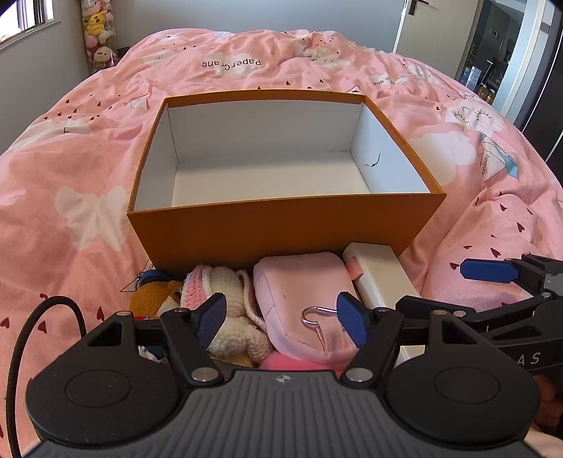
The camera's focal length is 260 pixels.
### Guess how far the spot at 403,107 is from the lens.
About 50.4cm

### The spot at 228,250 or the spot at 366,103, which one's closer?
The spot at 228,250

### What's the extra depth of the spot at 228,27 beyond the spot at 131,71?
About 93.7cm

### Quick one: depth of the spot at 112,298?
About 23.5cm

### Report the depth value at the spot at 206,101.
About 31.5cm

### What is the direct line distance between the spot at 112,298 and the spot at 366,103?
About 42.4cm

